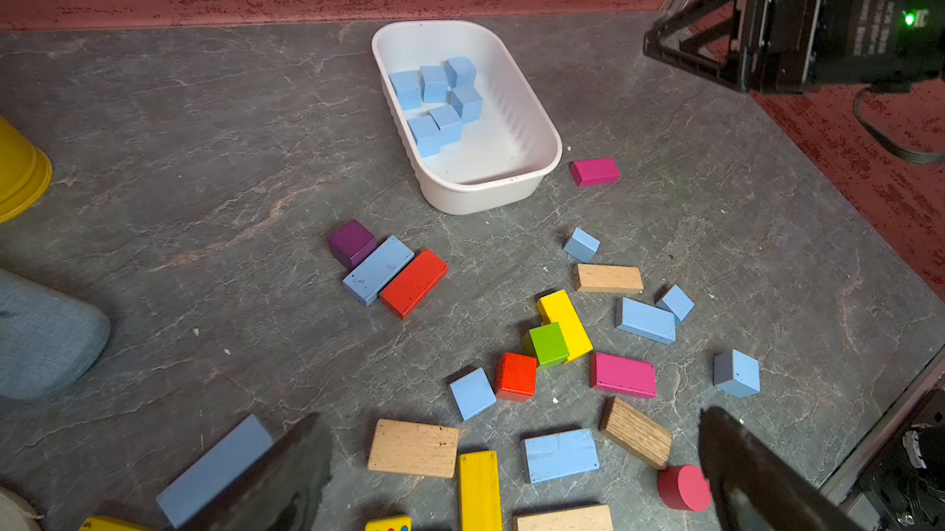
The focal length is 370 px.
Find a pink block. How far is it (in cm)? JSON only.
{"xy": [617, 375], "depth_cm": 34.9}
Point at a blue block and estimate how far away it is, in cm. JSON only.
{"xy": [365, 280], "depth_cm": 33.4}
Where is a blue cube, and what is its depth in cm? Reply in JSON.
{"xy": [736, 368], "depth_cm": 36.7}
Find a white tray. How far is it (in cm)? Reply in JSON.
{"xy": [510, 153], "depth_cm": 47.5}
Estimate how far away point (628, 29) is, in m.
0.733
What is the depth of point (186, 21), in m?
0.464
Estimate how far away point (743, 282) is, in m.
0.470
